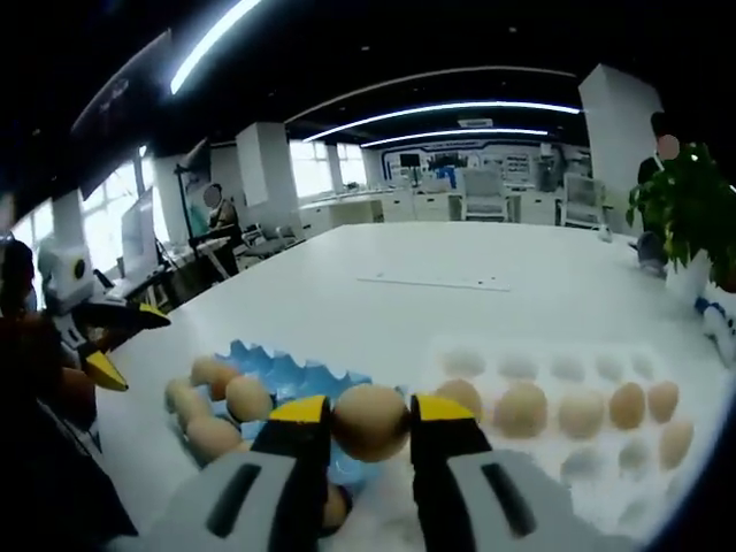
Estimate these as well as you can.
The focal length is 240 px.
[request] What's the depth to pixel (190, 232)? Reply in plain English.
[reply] Pixel (190, 232) has a depth from the camera of 142.1 cm.
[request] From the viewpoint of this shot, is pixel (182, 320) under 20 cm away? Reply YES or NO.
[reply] NO
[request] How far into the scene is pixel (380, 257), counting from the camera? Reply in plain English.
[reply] The z-distance from the camera to pixel (380, 257) is 62.4 cm.
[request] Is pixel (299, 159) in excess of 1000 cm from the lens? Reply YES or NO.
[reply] NO
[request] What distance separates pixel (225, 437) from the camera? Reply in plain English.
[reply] The z-distance from the camera to pixel (225, 437) is 12.9 cm.
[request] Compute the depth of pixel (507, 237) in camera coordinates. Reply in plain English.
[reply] Pixel (507, 237) is at a depth of 65.4 cm.
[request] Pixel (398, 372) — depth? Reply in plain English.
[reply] Along the camera's viewing axis, pixel (398, 372) is 24.7 cm out.
